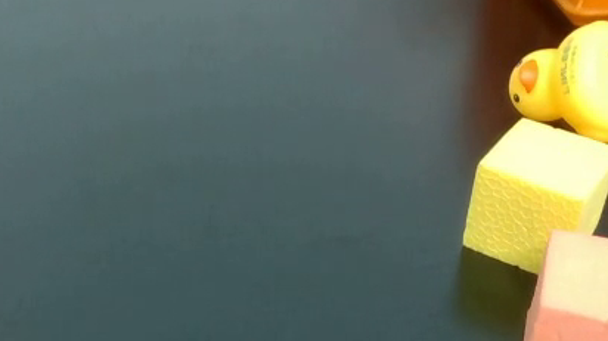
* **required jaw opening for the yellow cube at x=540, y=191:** 4.3 cm
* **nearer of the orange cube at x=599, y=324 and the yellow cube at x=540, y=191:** the orange cube
